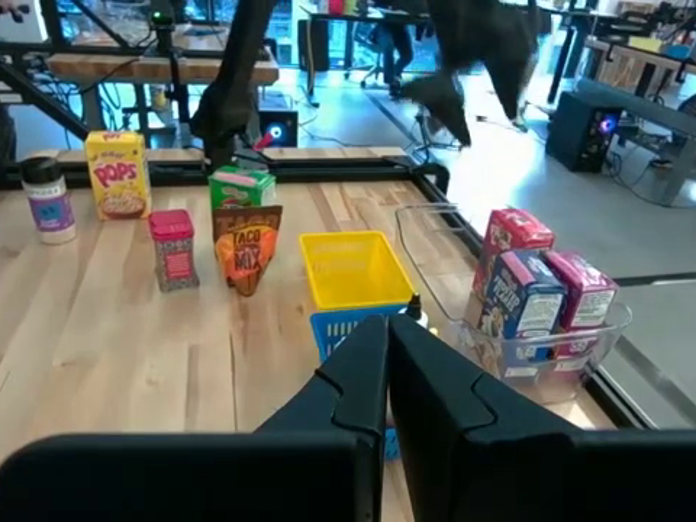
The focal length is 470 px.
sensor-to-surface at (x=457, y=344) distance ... 53.9 cm
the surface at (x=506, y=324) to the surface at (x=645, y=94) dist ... 357.5 cm
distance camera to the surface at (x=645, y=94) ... 322.3 cm
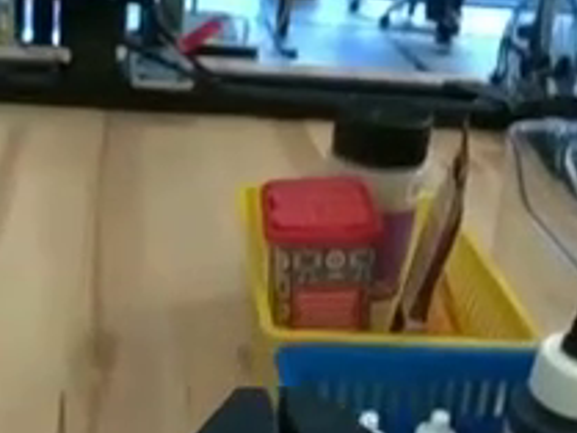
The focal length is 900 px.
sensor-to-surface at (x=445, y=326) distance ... 44.3 cm
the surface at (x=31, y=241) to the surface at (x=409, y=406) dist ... 25.9 cm
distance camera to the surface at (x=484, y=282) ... 42.8 cm
